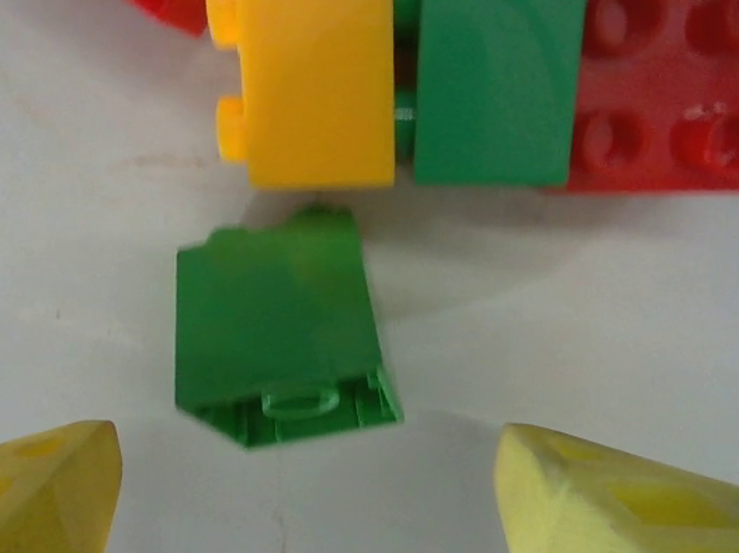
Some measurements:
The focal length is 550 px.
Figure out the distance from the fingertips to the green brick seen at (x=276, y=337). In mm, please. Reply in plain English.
Straight-line range from the fingertips to the green brick seen at (x=276, y=337): 26mm.

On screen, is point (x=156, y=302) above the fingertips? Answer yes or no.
Yes.

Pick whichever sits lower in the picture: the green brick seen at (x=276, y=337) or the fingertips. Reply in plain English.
In the picture, the fingertips appear lower than the green brick seen at (x=276, y=337).

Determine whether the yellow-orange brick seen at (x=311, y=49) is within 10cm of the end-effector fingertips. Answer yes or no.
Yes.

